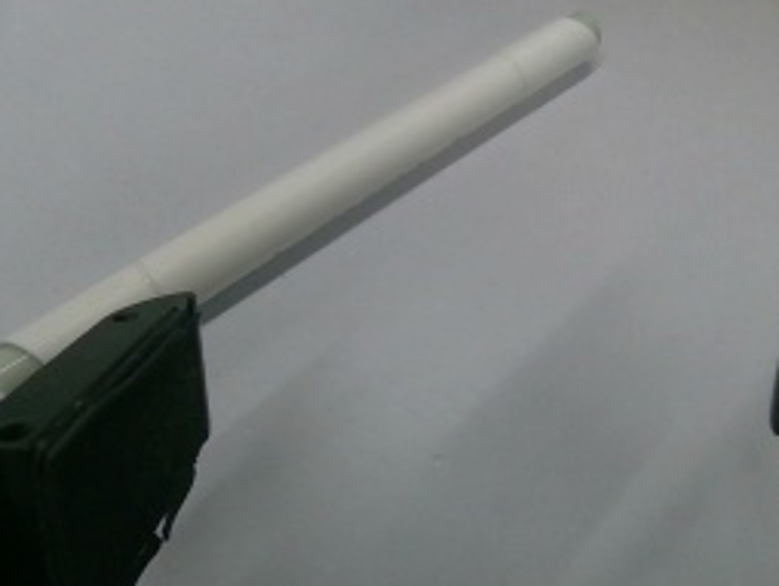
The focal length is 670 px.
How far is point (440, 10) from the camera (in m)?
0.174
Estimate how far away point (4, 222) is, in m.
0.135
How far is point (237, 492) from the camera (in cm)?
11.3
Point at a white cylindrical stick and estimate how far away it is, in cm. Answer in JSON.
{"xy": [207, 259], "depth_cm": 12.3}
